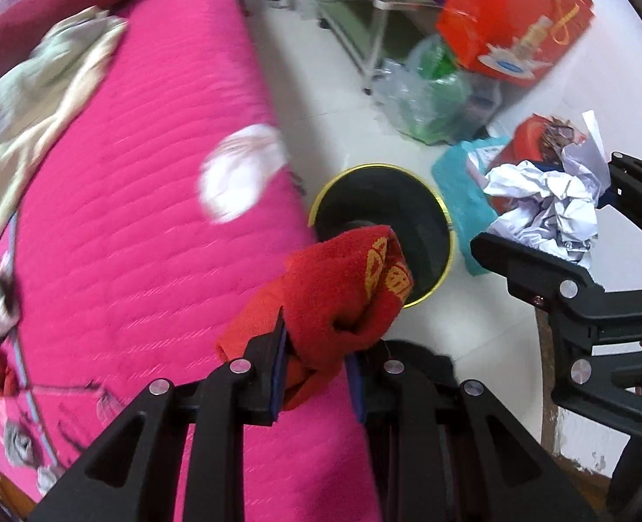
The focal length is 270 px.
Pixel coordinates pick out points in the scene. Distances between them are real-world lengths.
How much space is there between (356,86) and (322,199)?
0.57 meters

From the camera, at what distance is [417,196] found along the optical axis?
46.0 centimetres

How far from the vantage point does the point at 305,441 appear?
0.494 ft

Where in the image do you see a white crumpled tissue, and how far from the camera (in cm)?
(238, 173), 17.7 cm

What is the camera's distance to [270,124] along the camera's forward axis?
21.9cm

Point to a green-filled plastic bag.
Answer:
(430,89)

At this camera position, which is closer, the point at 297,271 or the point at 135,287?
the point at 297,271

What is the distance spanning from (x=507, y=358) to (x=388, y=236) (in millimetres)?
818

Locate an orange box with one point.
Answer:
(516, 21)

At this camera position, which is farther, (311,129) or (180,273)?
(311,129)

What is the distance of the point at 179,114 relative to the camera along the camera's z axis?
173 mm

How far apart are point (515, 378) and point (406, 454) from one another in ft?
2.93

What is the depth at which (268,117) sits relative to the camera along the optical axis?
0.719 feet

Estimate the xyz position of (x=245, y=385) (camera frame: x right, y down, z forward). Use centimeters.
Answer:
(-2.2, 3.7, 7.1)

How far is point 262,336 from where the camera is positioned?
0.09 m

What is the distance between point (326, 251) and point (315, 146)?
666mm

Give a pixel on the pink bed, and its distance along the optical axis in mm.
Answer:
[125,234], 155 mm

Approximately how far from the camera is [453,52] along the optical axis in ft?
1.29

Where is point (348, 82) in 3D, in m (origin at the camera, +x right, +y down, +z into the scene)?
(0.094, -0.577, 0.726)

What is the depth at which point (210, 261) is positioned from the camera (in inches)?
6.29

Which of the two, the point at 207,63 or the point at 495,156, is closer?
the point at 207,63
